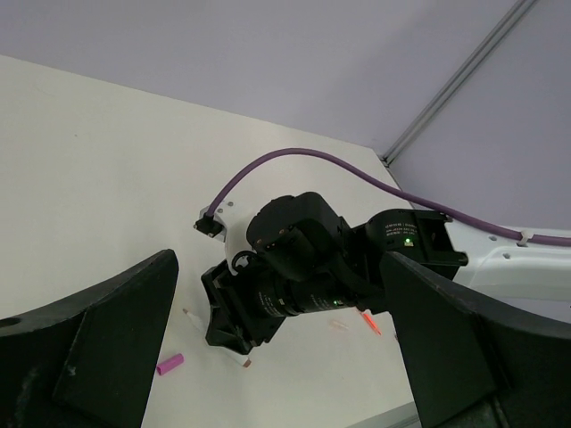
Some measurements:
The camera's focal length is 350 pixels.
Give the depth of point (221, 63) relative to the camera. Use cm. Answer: 73.1 cm
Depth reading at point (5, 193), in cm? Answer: 43.9 cm
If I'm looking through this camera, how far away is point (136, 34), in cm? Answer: 63.4 cm
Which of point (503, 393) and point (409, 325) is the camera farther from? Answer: point (409, 325)
